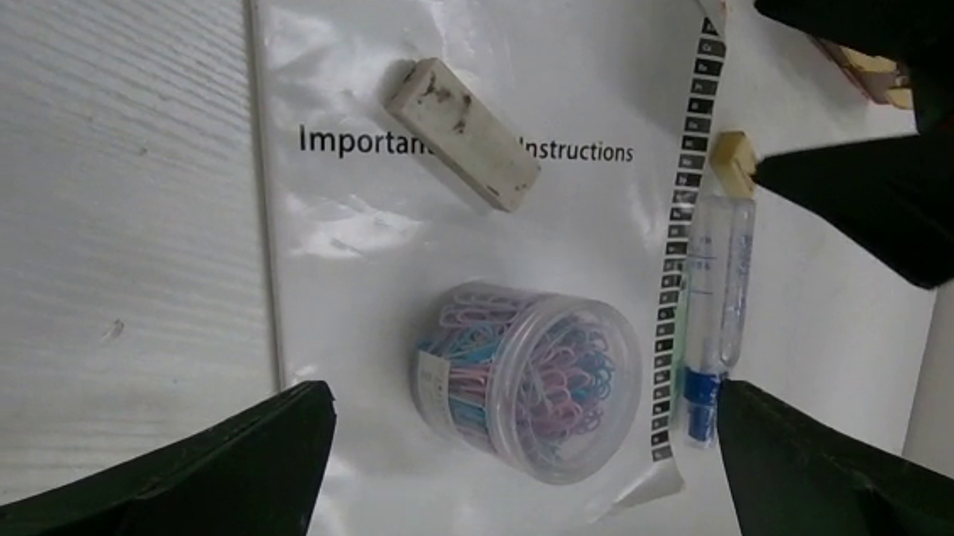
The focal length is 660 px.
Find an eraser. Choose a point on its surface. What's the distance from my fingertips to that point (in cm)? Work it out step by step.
Where the fingertips would meet: pixel (519, 394), depth: about 14.9 cm
Eraser: pixel (433, 105), depth: about 20.6 cm
Ahead = object depth - fingertip depth = 20.6 - 14.9 = 5.7 cm
Right of the fingertips: about -2.9 cm
Down from the fingertips: about -8.4 cm
Distance = sqrt(ahead^2 + right^2 + down^2) = sqrt(5.7^2 + (-2.9)^2 + (-8.4)^2) = 10.6 cm
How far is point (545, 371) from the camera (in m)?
0.200
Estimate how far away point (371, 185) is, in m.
0.208
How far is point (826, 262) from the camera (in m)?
0.489
